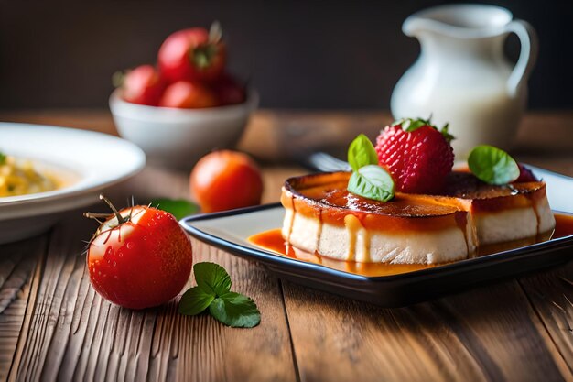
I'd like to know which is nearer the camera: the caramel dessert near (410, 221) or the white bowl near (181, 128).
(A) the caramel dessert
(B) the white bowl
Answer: A
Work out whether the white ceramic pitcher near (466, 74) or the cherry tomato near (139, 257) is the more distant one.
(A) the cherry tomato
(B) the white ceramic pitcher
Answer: B
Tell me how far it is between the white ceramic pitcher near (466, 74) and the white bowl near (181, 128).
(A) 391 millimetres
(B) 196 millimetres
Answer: B
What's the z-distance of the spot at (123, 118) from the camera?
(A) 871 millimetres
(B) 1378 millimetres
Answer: A
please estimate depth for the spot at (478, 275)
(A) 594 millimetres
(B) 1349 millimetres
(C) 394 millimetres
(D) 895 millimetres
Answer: A
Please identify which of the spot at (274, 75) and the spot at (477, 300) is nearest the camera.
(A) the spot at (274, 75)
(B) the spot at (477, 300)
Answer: B
